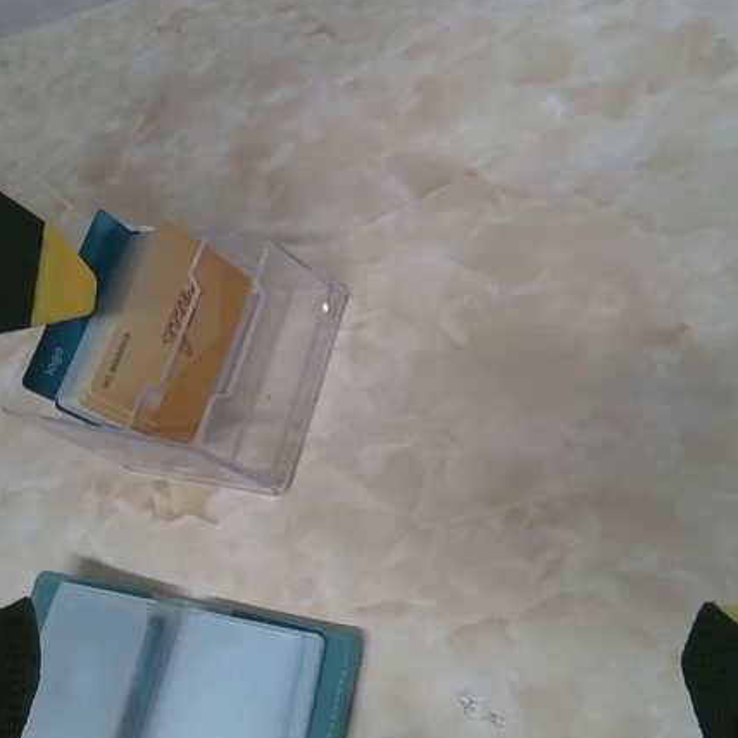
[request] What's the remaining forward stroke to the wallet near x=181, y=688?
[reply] 4.7 inches
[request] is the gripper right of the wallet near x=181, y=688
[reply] Yep
